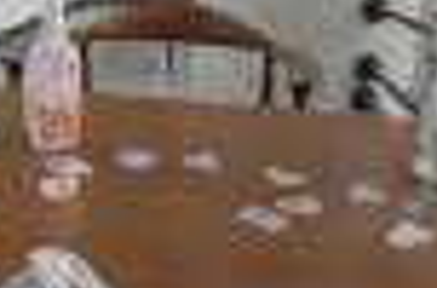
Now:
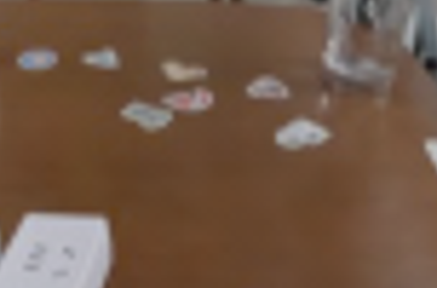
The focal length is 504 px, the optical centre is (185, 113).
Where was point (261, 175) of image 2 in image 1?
[384, 274]
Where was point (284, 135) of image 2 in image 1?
[393, 238]
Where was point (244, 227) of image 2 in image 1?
out of view
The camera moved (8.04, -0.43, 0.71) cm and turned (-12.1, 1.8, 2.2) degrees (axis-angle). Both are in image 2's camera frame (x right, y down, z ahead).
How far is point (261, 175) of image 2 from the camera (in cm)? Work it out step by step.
Match in image 1: (384, 274)
Lens distortion: too large to triangulate
Depth by eye ~ 33.4 cm
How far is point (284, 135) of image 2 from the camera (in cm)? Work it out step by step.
Match in image 1: (393, 238)
Lens distortion: too large to triangulate
Depth by eye ~ 37.7 cm
